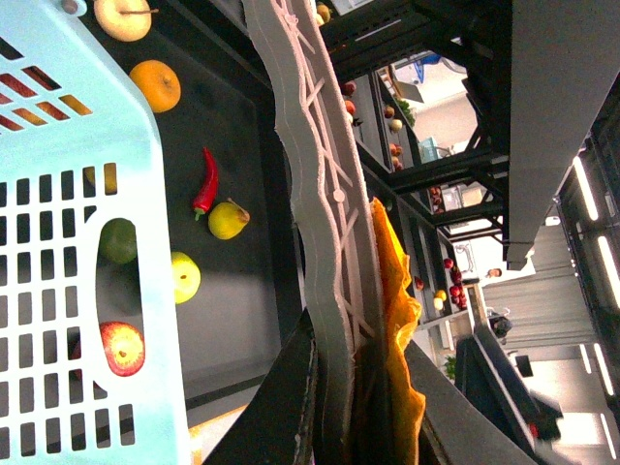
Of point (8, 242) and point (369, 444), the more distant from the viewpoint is point (8, 242).
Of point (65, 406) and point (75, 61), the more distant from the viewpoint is point (65, 406).
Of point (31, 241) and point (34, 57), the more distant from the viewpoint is point (31, 241).
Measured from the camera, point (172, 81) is 0.65 m away.
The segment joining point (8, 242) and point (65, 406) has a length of 0.12 m.
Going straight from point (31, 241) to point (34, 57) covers 0.13 m.
